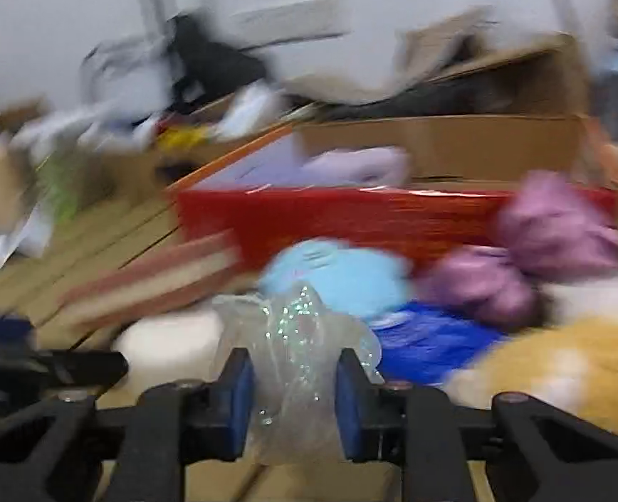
Camera distance of point <203, 187>, in cm? Digits only.
44.1
What depth does the camera see point <152, 319> at, in cm? Digits only.
30.0
What distance separates point <35, 385> from the camera, in cm? Digits only.
16.6
Depth reading at point <63, 430>, in cm? Digits only.
7.7
Estimate the camera's range to point <201, 23>. (in cm) Digits only.
99.5
